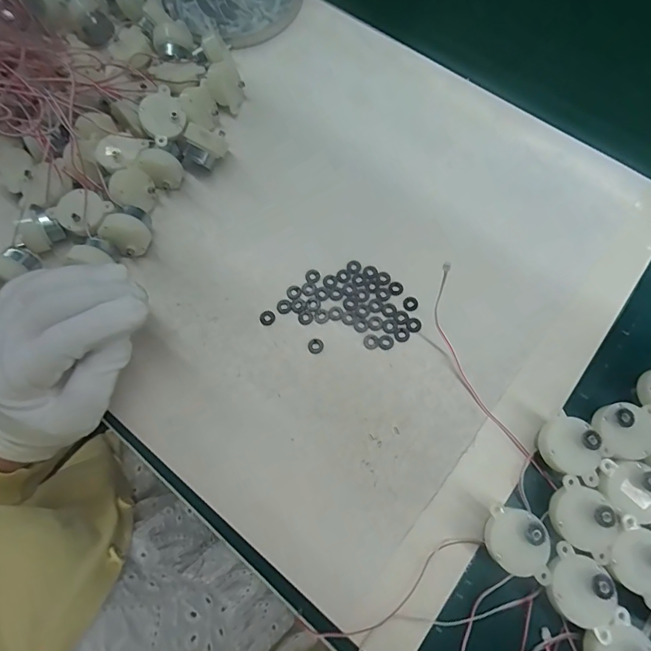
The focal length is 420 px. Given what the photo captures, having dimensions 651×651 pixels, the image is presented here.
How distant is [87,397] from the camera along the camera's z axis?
0.843ft

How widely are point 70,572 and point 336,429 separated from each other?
0.158 metres

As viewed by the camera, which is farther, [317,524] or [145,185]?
[145,185]

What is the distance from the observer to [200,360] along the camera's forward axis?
0.296m

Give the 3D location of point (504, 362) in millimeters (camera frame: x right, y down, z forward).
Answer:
(122, 25, 279)

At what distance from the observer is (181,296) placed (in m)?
0.311

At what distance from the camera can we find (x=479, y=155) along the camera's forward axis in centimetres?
33.0

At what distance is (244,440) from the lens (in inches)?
11.02

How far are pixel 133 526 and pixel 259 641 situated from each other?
11.7 cm

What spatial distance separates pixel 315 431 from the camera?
0.906 ft

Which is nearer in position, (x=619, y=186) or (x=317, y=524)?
(x=317, y=524)

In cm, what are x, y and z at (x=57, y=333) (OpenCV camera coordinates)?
(-14.6, 0.4, 24.3)

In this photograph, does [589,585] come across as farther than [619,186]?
No

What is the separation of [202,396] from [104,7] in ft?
1.191

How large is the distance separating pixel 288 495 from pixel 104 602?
0.107m

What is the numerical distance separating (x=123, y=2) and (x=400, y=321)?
1.230 feet

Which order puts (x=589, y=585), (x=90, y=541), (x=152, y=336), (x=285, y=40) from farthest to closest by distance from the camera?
(x=285, y=40)
(x=152, y=336)
(x=90, y=541)
(x=589, y=585)

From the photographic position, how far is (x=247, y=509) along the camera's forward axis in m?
0.270

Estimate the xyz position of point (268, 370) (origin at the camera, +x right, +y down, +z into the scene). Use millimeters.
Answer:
(-38, 30, 293)

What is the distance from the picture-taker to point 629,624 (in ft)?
0.693

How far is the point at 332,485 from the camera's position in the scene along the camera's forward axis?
0.265m

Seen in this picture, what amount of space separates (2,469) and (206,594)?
0.157 m

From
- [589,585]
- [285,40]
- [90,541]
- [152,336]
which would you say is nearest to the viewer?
[589,585]
